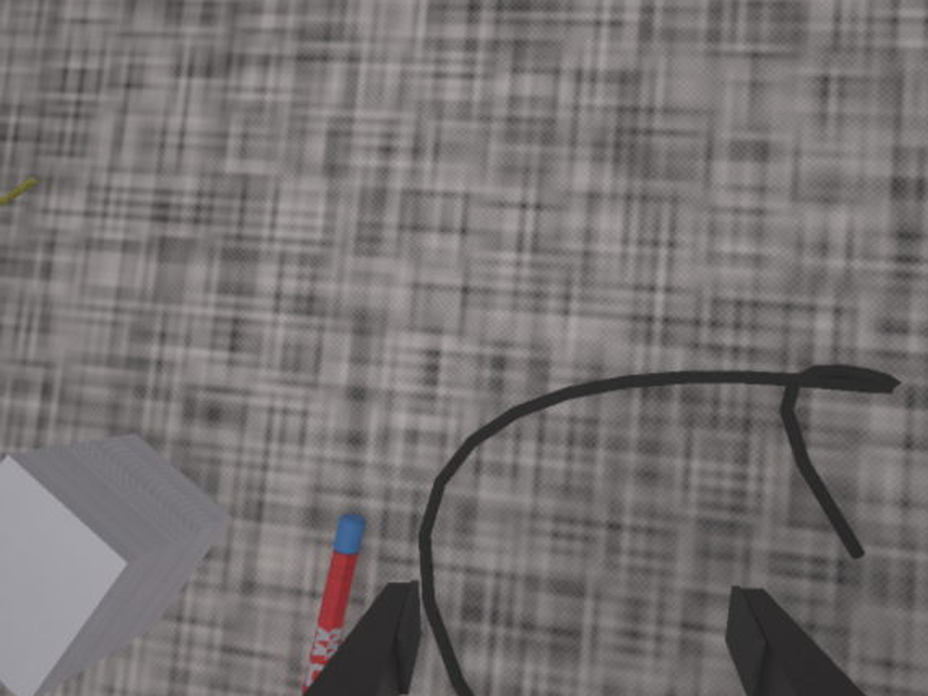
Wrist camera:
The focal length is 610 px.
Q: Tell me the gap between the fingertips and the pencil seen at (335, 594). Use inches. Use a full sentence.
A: From the fingertips, the distance to the pencil seen at (335, 594) comes to 5.3 in.
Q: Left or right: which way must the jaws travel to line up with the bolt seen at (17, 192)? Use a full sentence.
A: To reach the bolt seen at (17, 192), the hand has to go left.
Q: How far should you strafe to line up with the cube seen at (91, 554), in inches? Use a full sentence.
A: The lateral offset of the cube seen at (91, 554) from the gripper fingertips is 5.8 in left.
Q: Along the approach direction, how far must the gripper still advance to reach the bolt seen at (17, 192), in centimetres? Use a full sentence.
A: The approach-axis offset between the TCP and the bolt seen at (17, 192) is 15.7 cm.
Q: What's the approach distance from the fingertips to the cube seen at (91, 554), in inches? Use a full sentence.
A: Looking down the gripper's axis, the fingertips are behind the cube seen at (91, 554) by 2.1 in.
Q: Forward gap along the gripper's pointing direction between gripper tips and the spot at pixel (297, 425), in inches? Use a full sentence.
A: In the gripper's forward direction, the gap from the tips to the spot at pixel (297, 425) measures 4.5 in.
